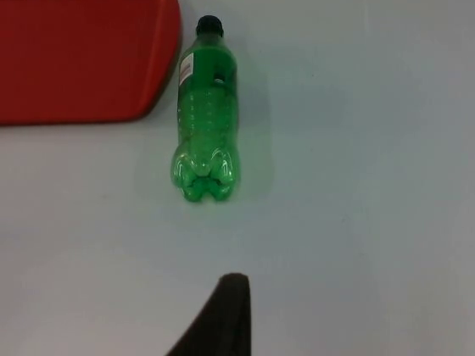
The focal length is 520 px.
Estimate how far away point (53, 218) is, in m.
0.474
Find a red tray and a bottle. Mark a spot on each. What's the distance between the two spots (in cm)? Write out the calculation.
Red tray: at (87, 48), depth ≈ 62.4 cm
Bottle: at (206, 158), depth ≈ 45.0 cm
Offset in the image plane ≈ 21.1 cm
Depth offset = 62.4 - 45.0 = 17.4 cm
Total distance = √(offset in the image plane² + depth offset²) = √(21.1² + 17.4²) = 27.3 cm
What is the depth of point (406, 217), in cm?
46.3
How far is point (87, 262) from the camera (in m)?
0.444
